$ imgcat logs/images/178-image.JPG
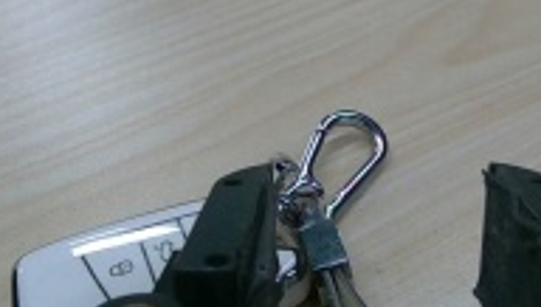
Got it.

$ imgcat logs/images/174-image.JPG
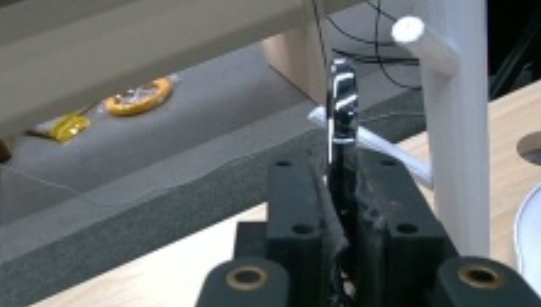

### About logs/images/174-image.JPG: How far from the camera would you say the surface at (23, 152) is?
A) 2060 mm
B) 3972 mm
A

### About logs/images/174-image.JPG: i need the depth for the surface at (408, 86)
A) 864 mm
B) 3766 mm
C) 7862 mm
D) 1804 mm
D

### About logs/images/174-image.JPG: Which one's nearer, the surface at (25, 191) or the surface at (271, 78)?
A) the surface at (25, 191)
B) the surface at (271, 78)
A

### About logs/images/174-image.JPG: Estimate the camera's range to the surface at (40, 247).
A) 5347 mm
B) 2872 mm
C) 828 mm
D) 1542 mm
D

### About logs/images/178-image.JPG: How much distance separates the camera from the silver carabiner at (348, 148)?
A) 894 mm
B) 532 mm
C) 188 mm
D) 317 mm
C

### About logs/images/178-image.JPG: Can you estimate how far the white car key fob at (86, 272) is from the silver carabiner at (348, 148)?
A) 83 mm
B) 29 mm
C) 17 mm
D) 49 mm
A

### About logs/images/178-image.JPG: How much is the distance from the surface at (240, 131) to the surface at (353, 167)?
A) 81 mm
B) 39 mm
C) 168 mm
B

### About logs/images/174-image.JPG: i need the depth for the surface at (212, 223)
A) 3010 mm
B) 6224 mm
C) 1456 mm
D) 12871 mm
C

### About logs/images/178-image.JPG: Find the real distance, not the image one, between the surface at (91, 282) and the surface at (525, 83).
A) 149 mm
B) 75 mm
A

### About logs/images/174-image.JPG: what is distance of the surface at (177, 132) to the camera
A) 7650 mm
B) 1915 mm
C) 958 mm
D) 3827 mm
B

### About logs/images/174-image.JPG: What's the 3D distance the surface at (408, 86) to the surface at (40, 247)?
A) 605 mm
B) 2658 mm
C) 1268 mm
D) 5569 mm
C

